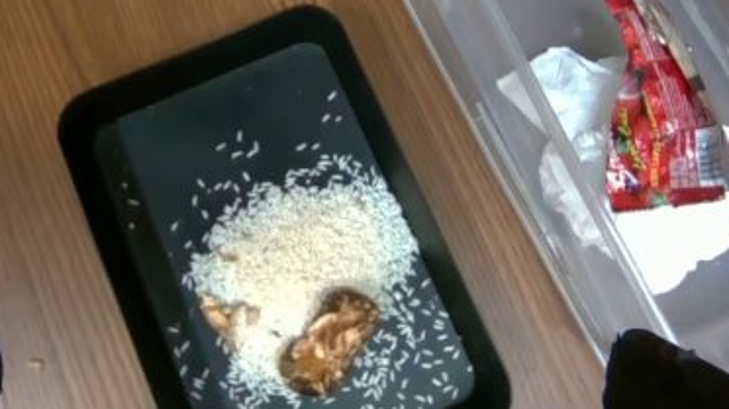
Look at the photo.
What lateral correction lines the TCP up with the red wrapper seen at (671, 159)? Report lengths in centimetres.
20.5 centimeters right

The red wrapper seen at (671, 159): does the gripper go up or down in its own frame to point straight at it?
Down

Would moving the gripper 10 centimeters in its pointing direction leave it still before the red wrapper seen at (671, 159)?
Yes

